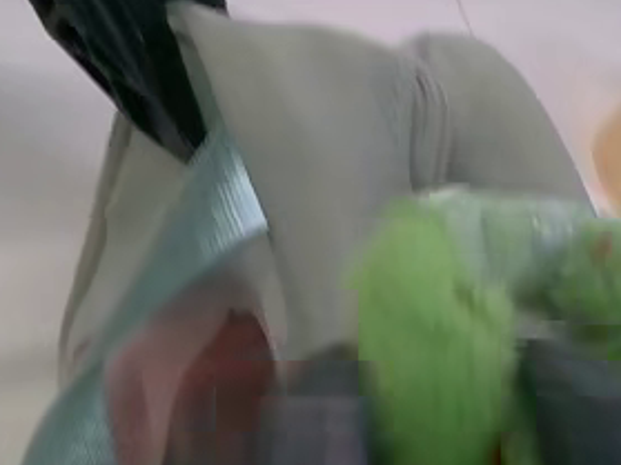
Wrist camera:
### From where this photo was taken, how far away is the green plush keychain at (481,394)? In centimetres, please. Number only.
8.5

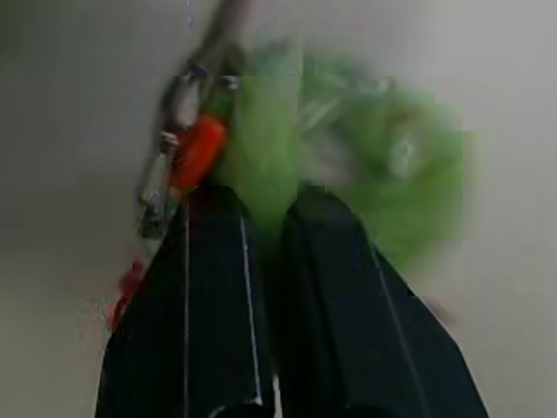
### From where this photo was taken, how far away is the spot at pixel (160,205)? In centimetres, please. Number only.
9.8

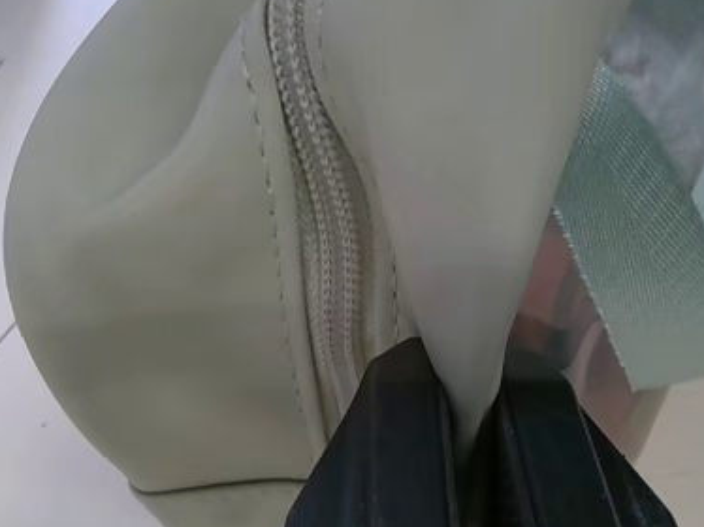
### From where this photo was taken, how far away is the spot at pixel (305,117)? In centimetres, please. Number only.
9.6

